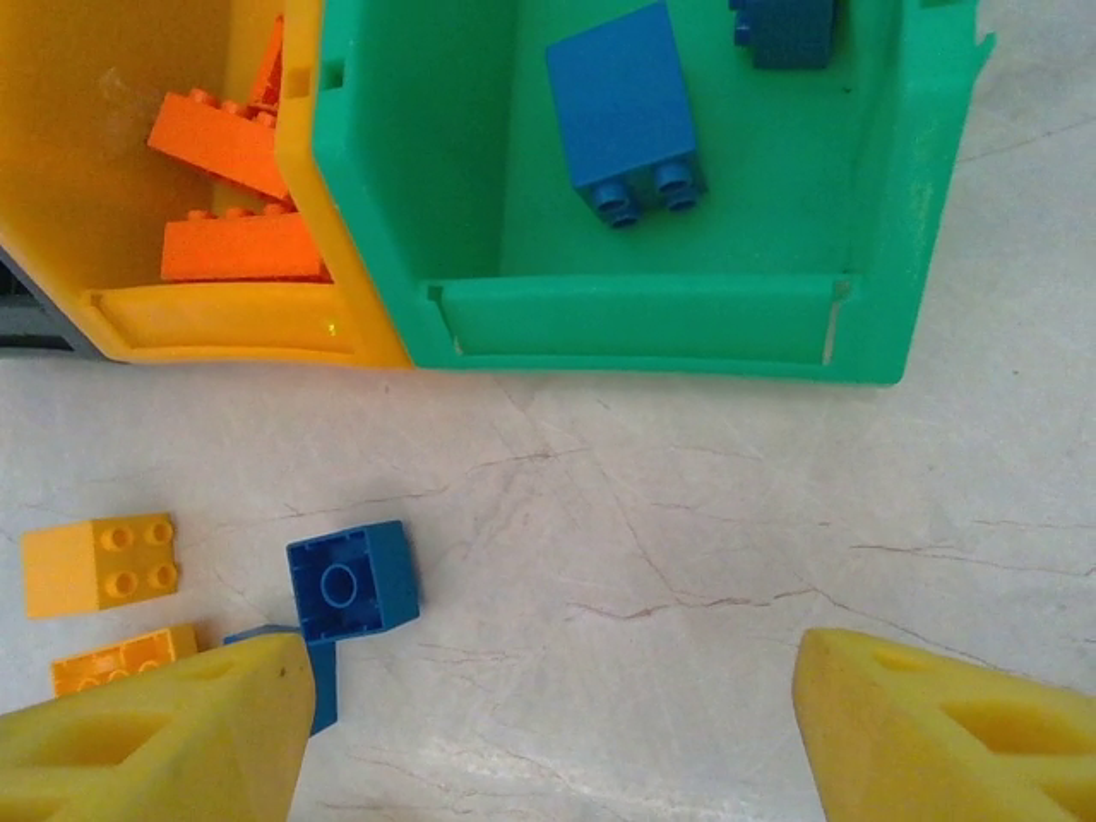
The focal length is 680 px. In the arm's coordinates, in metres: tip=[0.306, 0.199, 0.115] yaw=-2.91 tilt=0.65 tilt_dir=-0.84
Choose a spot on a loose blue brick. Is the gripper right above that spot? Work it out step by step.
Loose blue brick: pixel (351, 583)
Going straight down, the gripper lands at: (678, 572)
Offset right in the image ≈ -0.099 m
Offset up in the image ≈ -0.004 m
Image right, in the arm's axes = (cos(yaw), sin(yaw)) = (cos(-2.91), sin(-2.91)) = (-0.973, -0.230)
Image up, in the arm's axes = (-sin(yaw), cos(yaw)) = (0.230, -0.973)
Move = offset right × image right + offset up × image up = -0.099 × (-0.973, -0.230) + (-0.004) × (0.230, -0.973) = (0.095, 0.027) m
Target = tip + move = (0.306, 0.199) + (0.095, 0.027) = (0.401, 0.226) m
Length of the move = √(0.095² + 0.027²) = 0.099 m
Lined up (within 0.02 m)? 0.099 ≥ 0.02, so no
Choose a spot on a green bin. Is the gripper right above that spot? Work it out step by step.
Green bin: pixel (634, 326)
Going straight down, the gripper lands at: (678, 572)
Offset right in the image ≈ 0.000 m
Offset up in the image ≈ 0.062 m
Image right, in the arm's axes = (cos(yaw), sin(yaw)) = (cos(-2.91), sin(-2.91)) = (-0.973, -0.230)
Image up, in the arm's axes = (-sin(yaw), cos(yaw)) = (0.230, -0.973)
Move = offset right × image right + offset up × image up = 0.000 × (-0.973, -0.230) + 0.062 × (0.230, -0.973) = (0.014, -0.060) m
Target = tip + move = (0.306, 0.199) + (0.014, -0.060) = (0.320, 0.139) m
Length of the move = √(0.014² + (-0.060)²) = 0.062 m
Lined up (within 0.02 m)? 0.062 ≥ 0.02, so no
